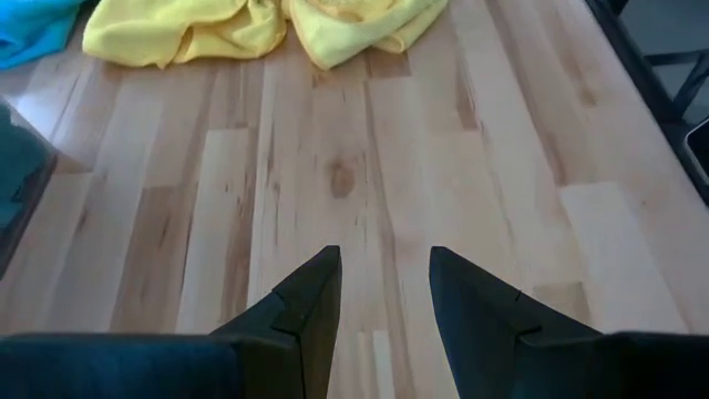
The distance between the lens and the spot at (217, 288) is 234 millimeters.
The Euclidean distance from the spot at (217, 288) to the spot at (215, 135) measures 129 millimeters.
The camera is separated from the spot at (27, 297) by 237 millimeters.
